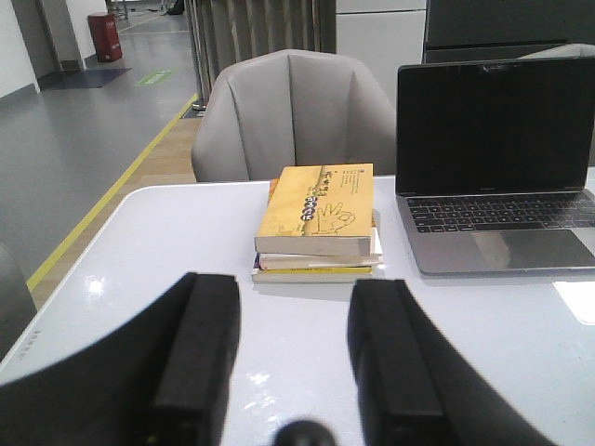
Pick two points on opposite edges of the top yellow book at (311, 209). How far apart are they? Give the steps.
Real span ~ 14.3 cm
Opposite edges: (267, 209), (371, 209)
Span in pixels = 371 - 267 = 104 px
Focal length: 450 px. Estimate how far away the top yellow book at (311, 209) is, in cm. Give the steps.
Depth = focal length * real span / span in pixels = 450 * 14.3 / 104 = 61.9 cm
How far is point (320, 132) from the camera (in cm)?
109.1
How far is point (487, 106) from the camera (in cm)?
70.6
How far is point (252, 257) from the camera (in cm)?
64.4
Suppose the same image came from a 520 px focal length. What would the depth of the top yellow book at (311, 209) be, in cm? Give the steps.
Depth = focal length * real span / span in pixels = 520 * 14.3 / 104 = 71.5 cm
